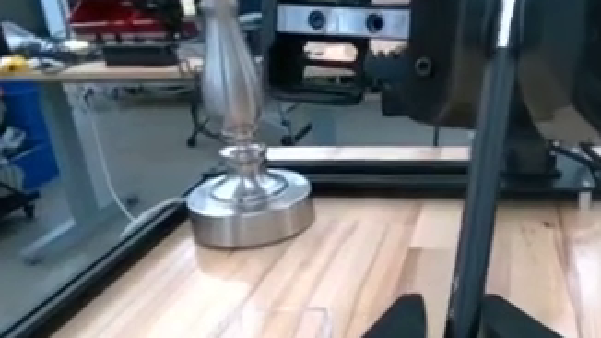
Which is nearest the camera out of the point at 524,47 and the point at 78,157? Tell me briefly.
It's the point at 524,47.
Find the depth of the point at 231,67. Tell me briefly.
It's roughly 56.6 cm from the lens.
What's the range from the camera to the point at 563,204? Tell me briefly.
The point at 563,204 sits about 57.6 cm away.
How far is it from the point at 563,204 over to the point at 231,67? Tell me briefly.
roughly 35.0 cm
